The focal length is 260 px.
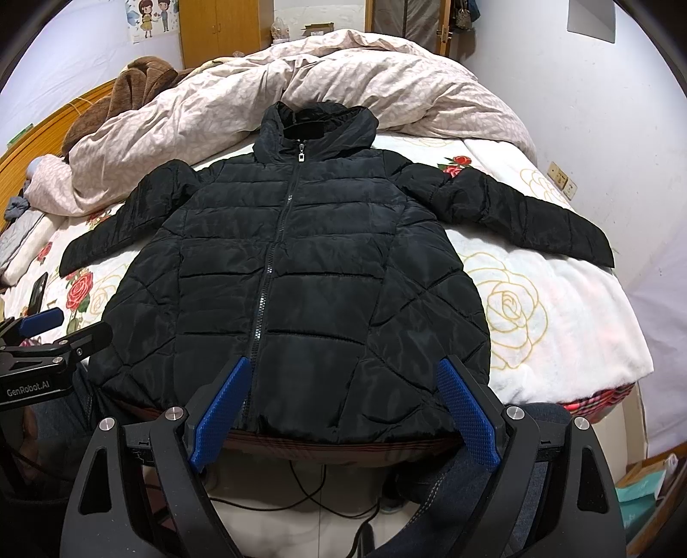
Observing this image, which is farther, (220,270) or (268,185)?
(268,185)

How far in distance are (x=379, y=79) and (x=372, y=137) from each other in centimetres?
25.6

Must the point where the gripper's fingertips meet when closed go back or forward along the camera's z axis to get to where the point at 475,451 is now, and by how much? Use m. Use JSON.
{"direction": "back", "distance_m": 0.061}

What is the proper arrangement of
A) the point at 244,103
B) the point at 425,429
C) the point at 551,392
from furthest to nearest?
the point at 244,103
the point at 551,392
the point at 425,429

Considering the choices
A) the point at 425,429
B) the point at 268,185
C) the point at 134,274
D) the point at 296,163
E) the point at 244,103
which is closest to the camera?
the point at 425,429

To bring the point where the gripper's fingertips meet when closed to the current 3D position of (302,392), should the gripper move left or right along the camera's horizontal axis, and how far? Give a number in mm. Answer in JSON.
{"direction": "left", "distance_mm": 38}

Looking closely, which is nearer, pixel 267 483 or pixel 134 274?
pixel 134 274

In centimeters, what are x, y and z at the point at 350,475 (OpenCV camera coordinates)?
(1.8, 43.0, 49.9)

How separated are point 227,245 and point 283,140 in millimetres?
292

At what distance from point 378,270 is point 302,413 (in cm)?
18.2

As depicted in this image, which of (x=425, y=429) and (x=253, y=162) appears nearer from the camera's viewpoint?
(x=425, y=429)

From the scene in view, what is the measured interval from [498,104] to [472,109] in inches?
4.93

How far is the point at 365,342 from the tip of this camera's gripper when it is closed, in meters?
0.14

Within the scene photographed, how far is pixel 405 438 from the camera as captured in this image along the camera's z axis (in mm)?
211

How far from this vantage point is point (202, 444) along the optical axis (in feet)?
0.20

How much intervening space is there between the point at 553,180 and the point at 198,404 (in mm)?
1664

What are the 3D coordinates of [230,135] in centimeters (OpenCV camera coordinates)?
(-30.2, -41.4, 58.0)

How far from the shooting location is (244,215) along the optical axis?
39.1cm

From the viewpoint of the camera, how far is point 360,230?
35.4 centimetres

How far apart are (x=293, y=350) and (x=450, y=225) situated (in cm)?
31.4

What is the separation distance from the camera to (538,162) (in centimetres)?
111.7

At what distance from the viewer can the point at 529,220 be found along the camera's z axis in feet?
1.20

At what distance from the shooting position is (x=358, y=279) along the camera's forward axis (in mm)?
306

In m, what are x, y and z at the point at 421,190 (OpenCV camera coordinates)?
(0.130, -0.162, 0.402)

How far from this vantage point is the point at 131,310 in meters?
0.27

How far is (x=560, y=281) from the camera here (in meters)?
0.32

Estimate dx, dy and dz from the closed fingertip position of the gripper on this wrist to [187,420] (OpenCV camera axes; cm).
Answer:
(-5.0, 0.5, -6.4)
